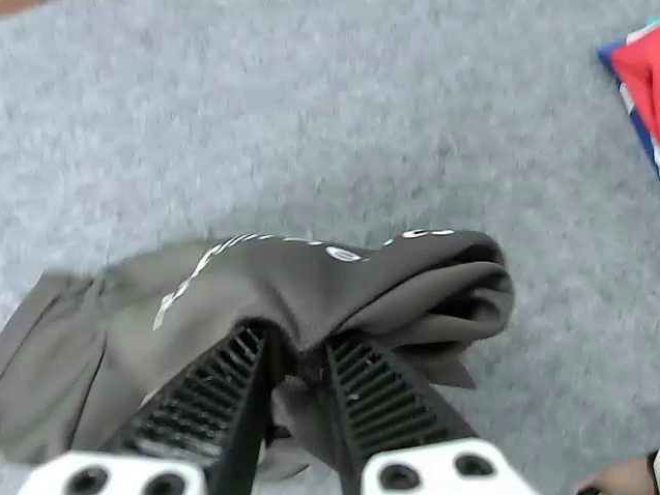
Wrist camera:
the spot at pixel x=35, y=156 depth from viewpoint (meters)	0.338
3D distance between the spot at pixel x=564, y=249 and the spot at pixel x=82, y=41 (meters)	0.388
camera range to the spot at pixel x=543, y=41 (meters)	0.360
